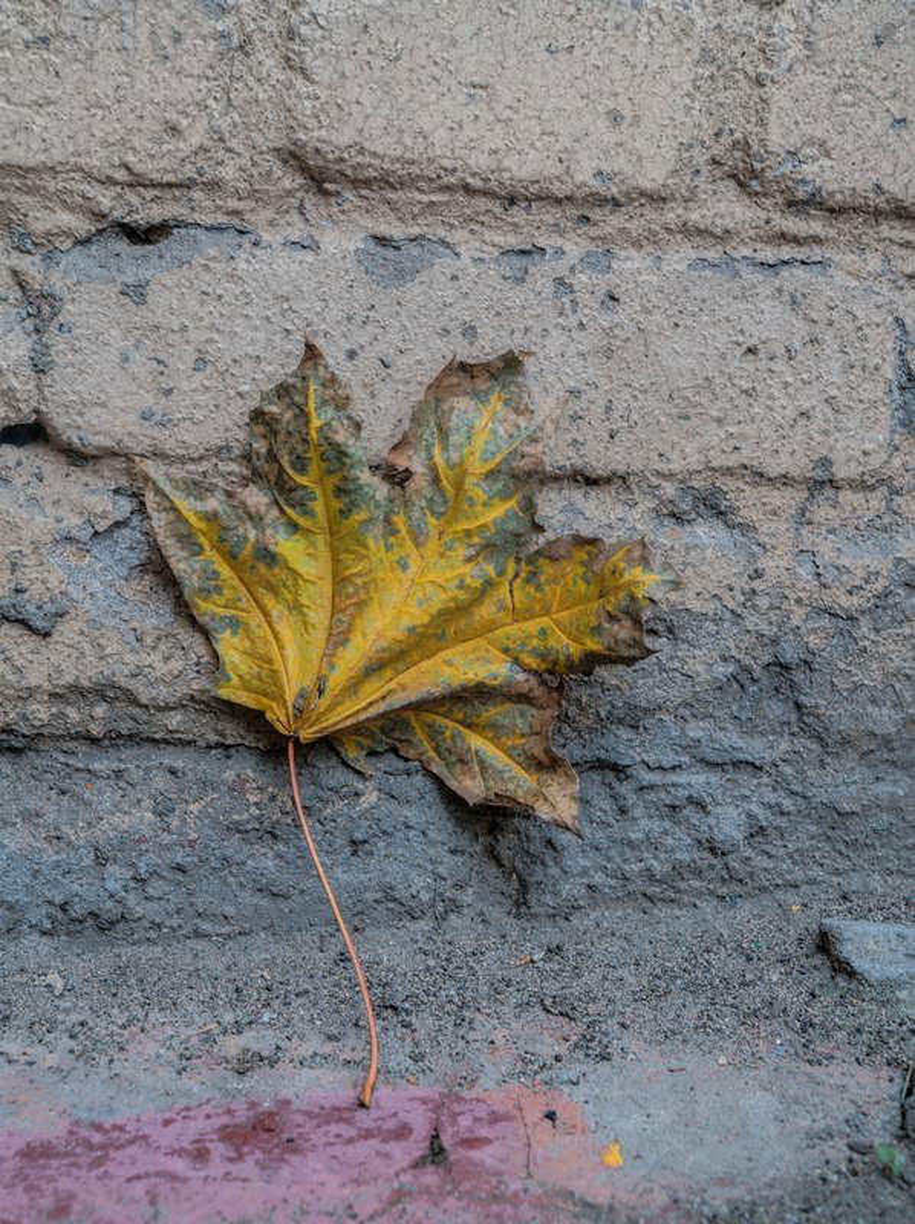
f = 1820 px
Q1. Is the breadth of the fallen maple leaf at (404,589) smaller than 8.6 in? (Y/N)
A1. Y

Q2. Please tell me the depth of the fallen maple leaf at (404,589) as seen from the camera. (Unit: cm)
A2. 56.3 cm

